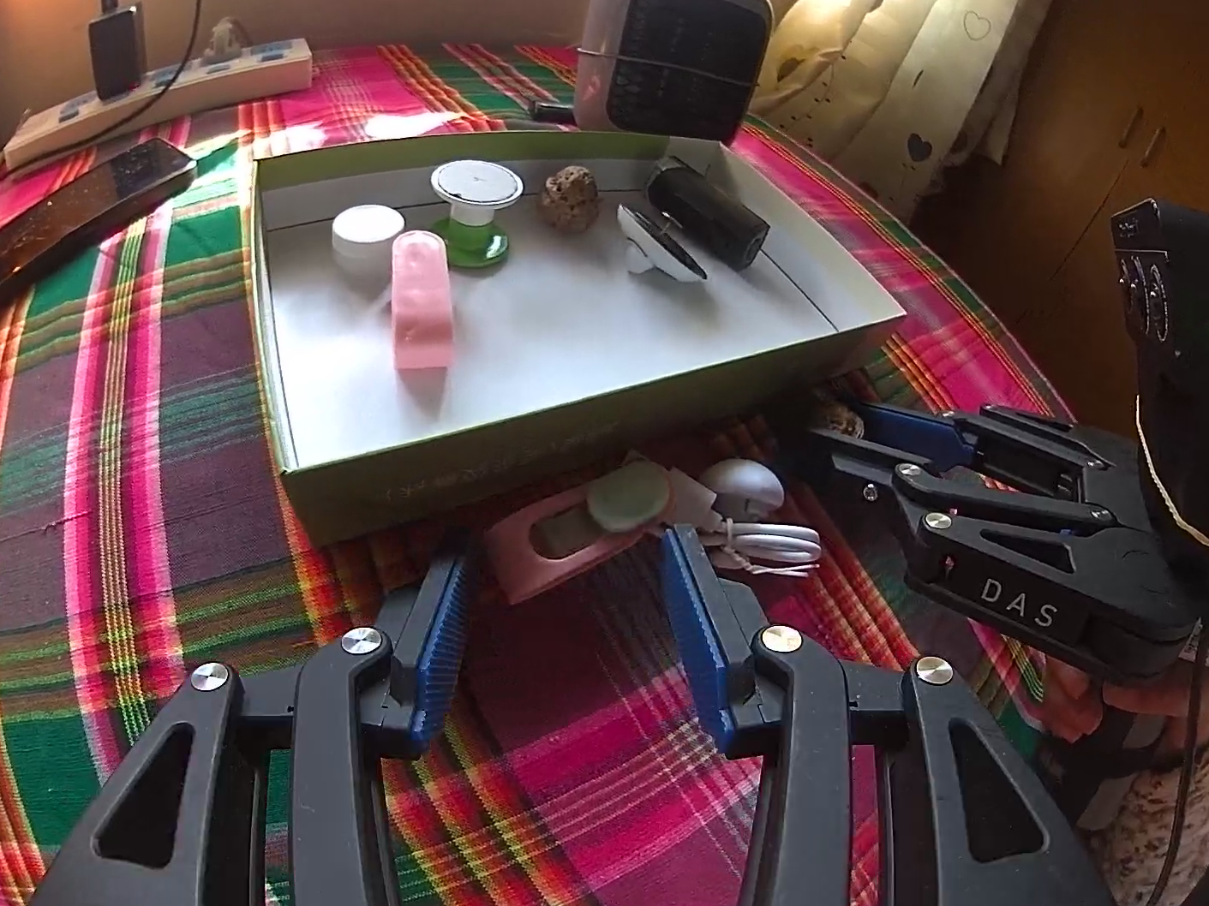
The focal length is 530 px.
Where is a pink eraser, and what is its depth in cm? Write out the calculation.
Position in the image: (422, 302)
Endpoints: (392, 301), (451, 298)
Span in pixels = sqrt((451 - 392)^2 + (301 - 298)^2) = 59 px
Actual span: about 1.8 cm
Depth = focal length * actual span / span in pixels = 530 * 1.8 / 59 = 16.2 cm
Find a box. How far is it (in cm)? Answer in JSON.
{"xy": [579, 360], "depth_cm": 17.9}
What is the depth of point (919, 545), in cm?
10.1
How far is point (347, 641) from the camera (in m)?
0.076
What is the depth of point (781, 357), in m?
0.157
